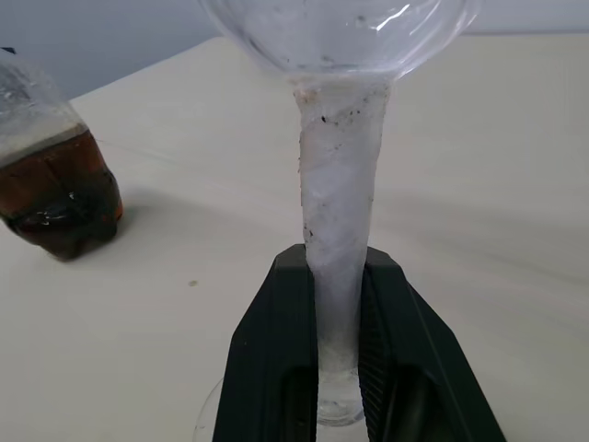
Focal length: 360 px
[request] i need the depth for pixel <297, 315>
Use a full sentence.
[reply] The range from the camera to pixel <297, 315> is 2.5 in.
[request] Which one is closer up, pixel <340, 255> or pixel <34, 232>? Use a full sentence.
[reply] Checking pixel <340, 255> against pixel <34, 232>, the one with less depth is pixel <340, 255>.
[request] Work out how far pixel <329, 93> is from the camera's viewpoint. Use a full sentence.
[reply] Along the camera's viewing axis, pixel <329, 93> is 2.5 in out.
[request] Pixel <340, 273> vs pixel <83, 166>, which is nearer the lens? Use a full sentence.
[reply] Depth-wise, of pixel <340, 273> and pixel <83, 166>, the nearer is pixel <340, 273>.
[request] What's the distance to pixel <94, 206> from the camera position? Use a full sentence.
[reply] The range from the camera to pixel <94, 206> is 9.8 in.
[request] Checking: how far is pixel <340, 255> from pixel <297, 315>? Use a full sentence.
[reply] The distance separating pixel <340, 255> and pixel <297, 315> is roughly 0.6 in.
[request] Work out how far pixel <83, 166> is from pixel <329, 93>. Use a full sentence.
[reply] Measured point to point, pixel <83, 166> and pixel <329, 93> are 9.1 in apart.
